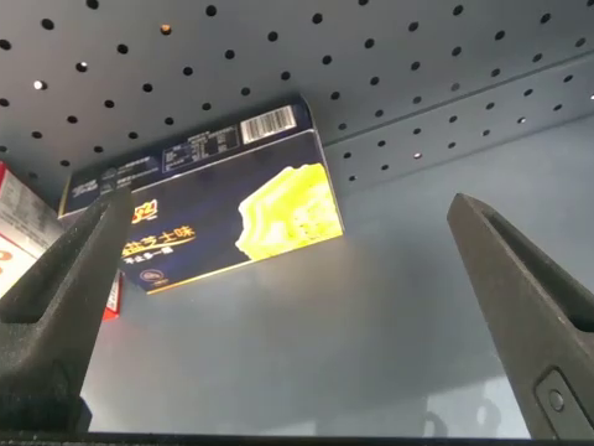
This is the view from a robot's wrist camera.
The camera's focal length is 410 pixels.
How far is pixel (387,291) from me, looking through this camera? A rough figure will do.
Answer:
Close to 11 inches.
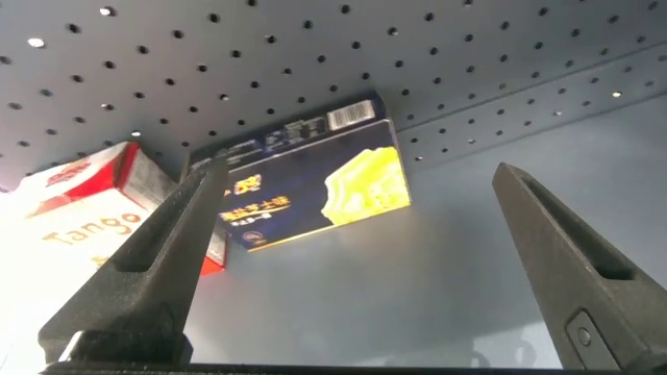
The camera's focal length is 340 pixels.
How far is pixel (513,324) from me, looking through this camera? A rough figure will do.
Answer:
Close to 9 inches.
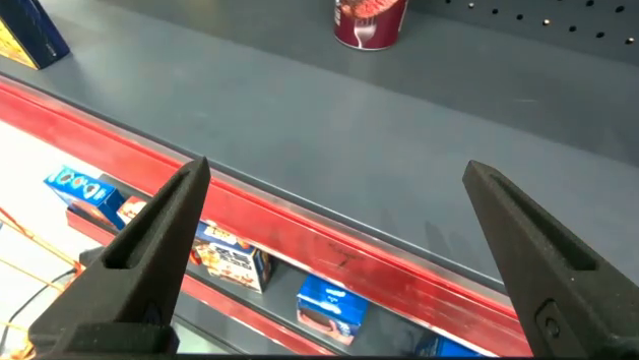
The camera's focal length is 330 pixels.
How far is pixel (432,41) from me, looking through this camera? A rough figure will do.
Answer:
Close to 15 inches.
